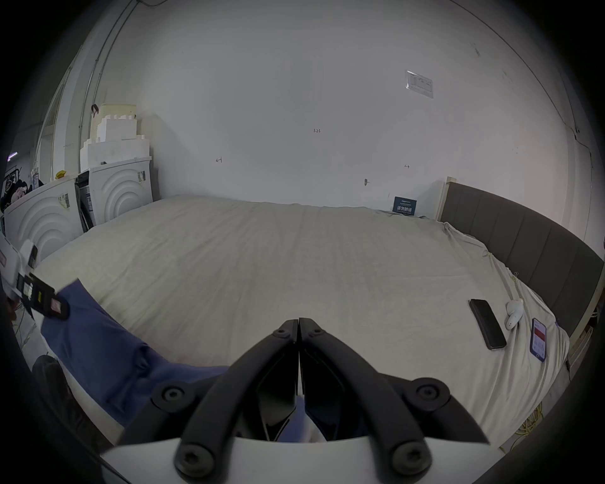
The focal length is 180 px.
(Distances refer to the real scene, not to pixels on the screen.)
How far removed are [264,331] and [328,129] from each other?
3.593 feet

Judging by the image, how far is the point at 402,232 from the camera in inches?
28.57

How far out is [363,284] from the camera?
0.39 m

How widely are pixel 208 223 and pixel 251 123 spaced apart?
74.3 cm

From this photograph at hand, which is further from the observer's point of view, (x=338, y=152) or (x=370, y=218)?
(x=338, y=152)

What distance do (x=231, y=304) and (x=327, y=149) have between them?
101.4cm

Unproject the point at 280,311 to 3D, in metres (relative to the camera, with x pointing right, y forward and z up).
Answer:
(-0.040, 0.310, -0.125)

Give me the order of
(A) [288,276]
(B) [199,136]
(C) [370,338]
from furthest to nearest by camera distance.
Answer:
(B) [199,136] > (A) [288,276] > (C) [370,338]

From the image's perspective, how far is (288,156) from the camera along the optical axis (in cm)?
103.1

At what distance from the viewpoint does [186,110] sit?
0.89m

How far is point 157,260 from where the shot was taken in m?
0.39

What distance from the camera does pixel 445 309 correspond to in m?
0.31

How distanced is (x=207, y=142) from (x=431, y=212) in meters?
1.67

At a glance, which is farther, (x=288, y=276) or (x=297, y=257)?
(x=297, y=257)

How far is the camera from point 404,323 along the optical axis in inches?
11.44

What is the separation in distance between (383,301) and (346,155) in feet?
3.07

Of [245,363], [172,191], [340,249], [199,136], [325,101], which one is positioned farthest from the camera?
[172,191]

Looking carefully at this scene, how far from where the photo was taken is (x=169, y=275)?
34.9 cm

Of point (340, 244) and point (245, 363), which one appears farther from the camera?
point (340, 244)

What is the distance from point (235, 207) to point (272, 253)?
523 mm

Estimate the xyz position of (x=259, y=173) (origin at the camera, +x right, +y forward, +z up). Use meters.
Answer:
(-0.282, 1.085, 0.447)

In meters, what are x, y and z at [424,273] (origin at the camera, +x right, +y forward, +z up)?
(0.353, 0.437, -0.090)

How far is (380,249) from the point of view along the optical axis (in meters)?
0.56
